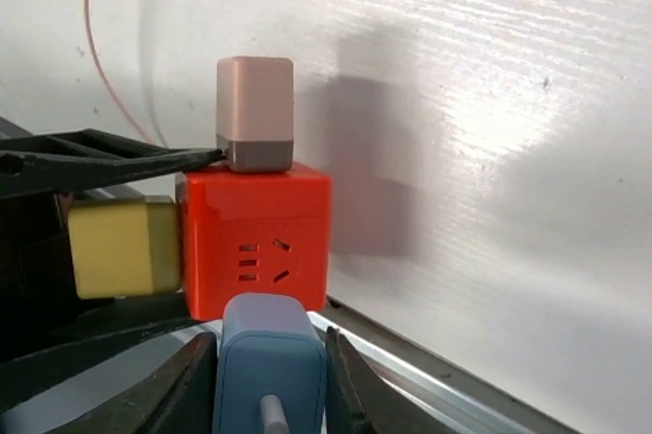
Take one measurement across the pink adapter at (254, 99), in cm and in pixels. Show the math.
Real span ≈ 4.3 cm
Edges: (253, 172), (256, 58)
Span in pixels = √((256 − 253)² + (172 − 58)²) = 114 px
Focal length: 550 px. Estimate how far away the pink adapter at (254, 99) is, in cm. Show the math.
Distance from the camera = focal length × real span / span in pixels = 550 × 4.3 / 114 = 20.7 cm
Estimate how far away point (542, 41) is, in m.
0.199
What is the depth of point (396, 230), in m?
0.268
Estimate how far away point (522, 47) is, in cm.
20.4
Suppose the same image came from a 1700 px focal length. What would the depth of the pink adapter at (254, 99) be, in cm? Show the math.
Distance from the camera = focal length × real span / span in pixels = 1700 × 4.3 / 114 = 64.1 cm
